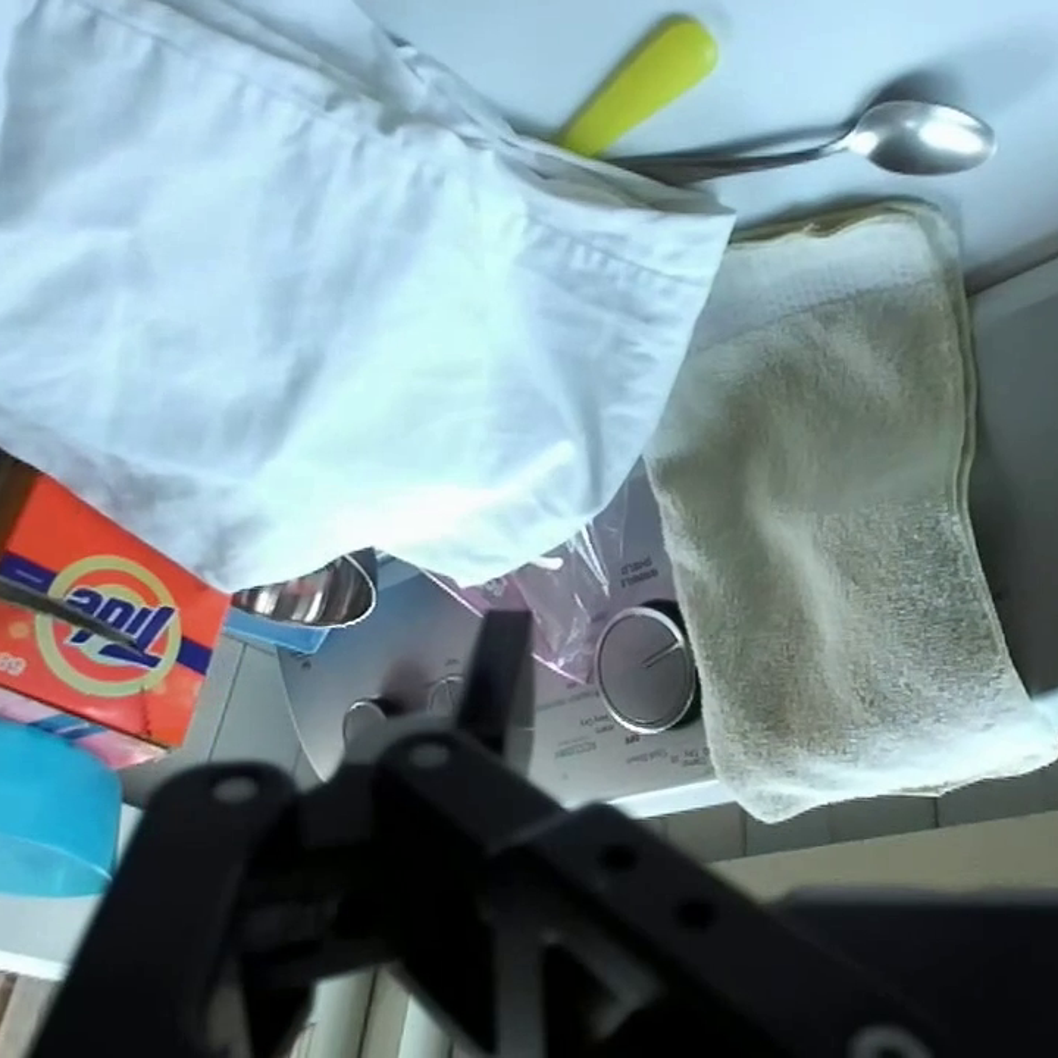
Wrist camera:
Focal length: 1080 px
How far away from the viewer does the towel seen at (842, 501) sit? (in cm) around 49.0 centimetres
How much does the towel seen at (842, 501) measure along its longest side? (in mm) around 269 millimetres
